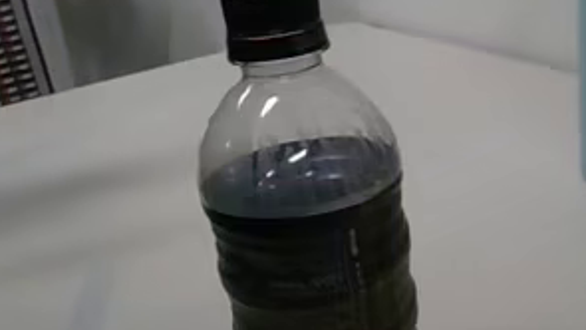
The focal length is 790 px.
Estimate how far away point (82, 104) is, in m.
0.84
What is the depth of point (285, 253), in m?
0.24
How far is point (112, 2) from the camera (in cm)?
196.8
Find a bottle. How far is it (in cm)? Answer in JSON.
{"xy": [300, 191], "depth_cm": 23.7}
